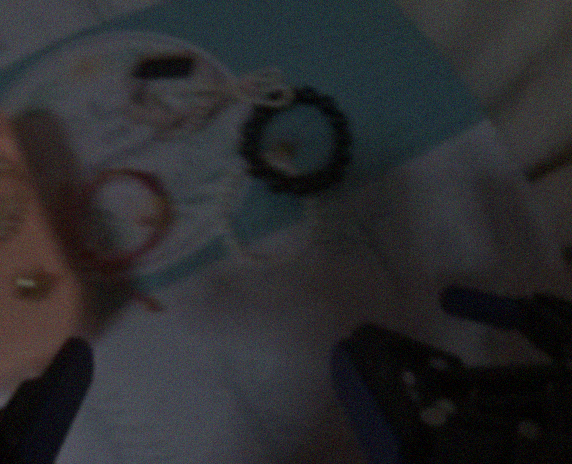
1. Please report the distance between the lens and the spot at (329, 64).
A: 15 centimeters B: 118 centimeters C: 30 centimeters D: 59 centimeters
C: 30 centimeters
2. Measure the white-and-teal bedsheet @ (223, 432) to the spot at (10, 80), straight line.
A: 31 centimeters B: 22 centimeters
A: 31 centimeters
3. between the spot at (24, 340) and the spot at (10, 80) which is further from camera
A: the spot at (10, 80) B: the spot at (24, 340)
A: the spot at (10, 80)
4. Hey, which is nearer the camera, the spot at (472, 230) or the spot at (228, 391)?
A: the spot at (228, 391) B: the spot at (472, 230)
A: the spot at (228, 391)
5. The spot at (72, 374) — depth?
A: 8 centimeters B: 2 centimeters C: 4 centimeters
A: 8 centimeters
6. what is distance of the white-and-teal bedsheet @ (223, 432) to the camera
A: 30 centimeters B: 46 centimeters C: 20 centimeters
C: 20 centimeters
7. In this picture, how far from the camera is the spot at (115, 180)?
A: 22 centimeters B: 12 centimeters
A: 22 centimeters
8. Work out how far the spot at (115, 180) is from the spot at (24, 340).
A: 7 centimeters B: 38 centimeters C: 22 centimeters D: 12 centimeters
D: 12 centimeters
